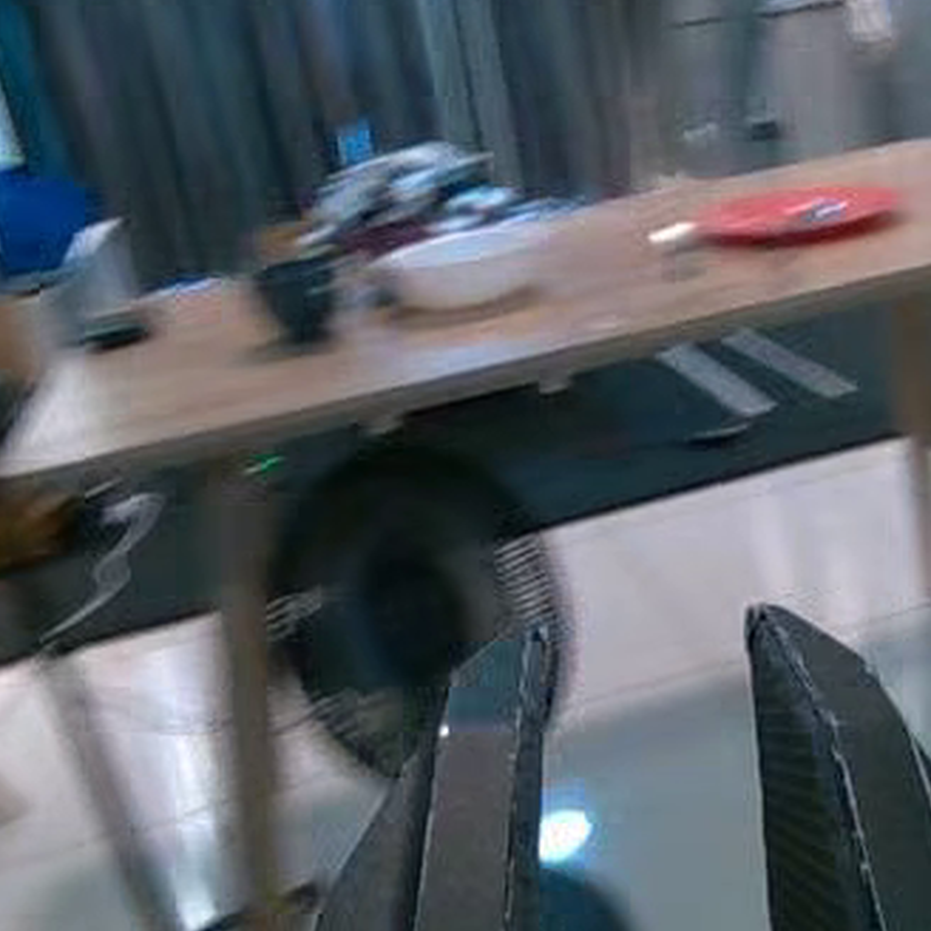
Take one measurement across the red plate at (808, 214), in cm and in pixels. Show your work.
Physical size: about 18.5 cm
Edge pixels: (696, 223), (894, 208)
Size in pixels = sqrt((894 - 696)^2 + (223 - 208)^2) = 199 px
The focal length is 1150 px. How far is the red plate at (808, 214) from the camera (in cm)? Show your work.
Distance from the camera = focal length * physical size / size in pixels = 1150 * 18.5 / 199 = 106.9 cm
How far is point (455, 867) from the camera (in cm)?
7.3
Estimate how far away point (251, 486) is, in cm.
85.0
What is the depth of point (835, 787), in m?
0.08
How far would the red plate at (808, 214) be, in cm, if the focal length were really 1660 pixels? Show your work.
Distance from the camera = focal length * physical size / size in pixels = 1660 * 18.5 / 199 = 154.3 cm
